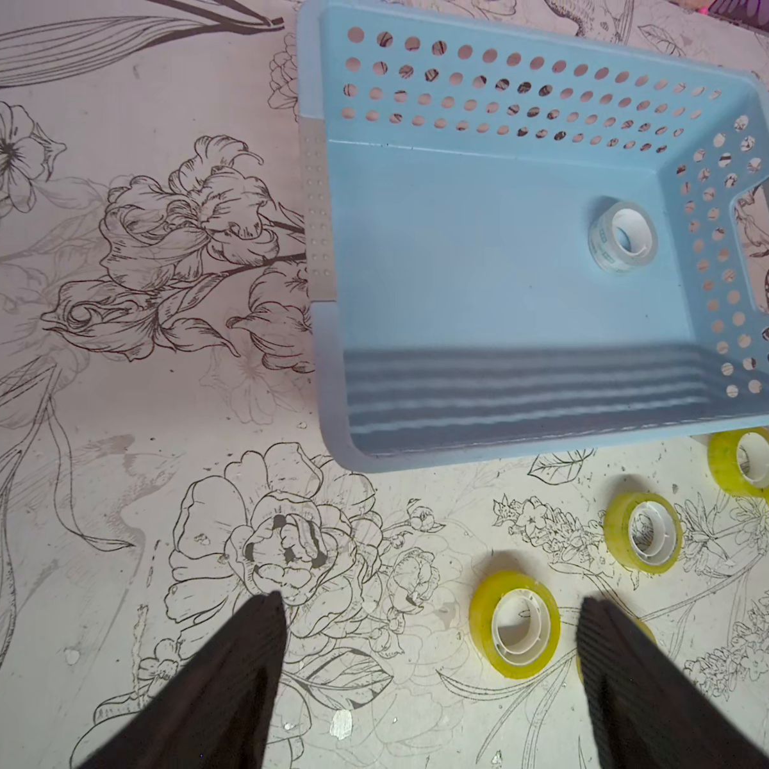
How far in front of the end effector tip, along its axis, is the storage box at pixel (505, 99), in m? -> The fingertips would draw level with the storage box at pixel (505, 99) after a forward move of 0.245 m.
need to line the fingers up with the storage box at pixel (505, 99), which way, left or right? -> To center on the storage box at pixel (505, 99), the arm must translate right.
Can you tell me the distance from the gripper's fingers to the yellow roll at pixel (516, 622), in m? -> The yellow roll at pixel (516, 622) is located 0.184 m from the end effector's fingertips.
